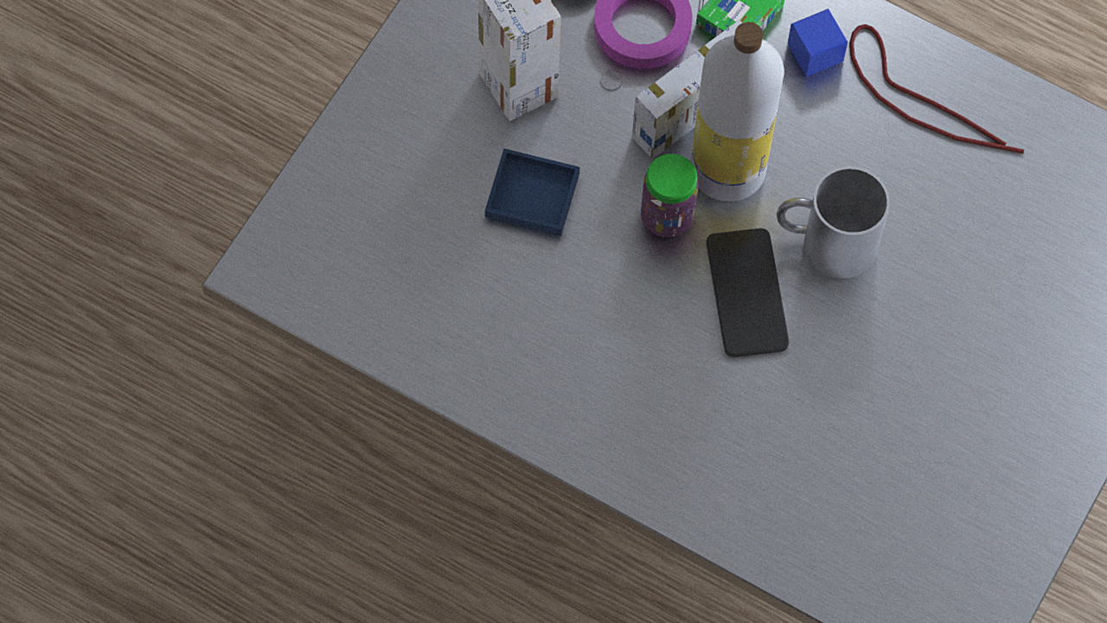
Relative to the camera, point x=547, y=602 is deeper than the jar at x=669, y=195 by 1.8 ft.
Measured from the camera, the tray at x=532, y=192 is 11.2 ft away.
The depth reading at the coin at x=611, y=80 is 11.4 ft.
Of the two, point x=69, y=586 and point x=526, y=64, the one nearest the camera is point x=526, y=64.
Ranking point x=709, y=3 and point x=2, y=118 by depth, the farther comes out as point x=2, y=118.
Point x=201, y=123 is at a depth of 13.6 ft.
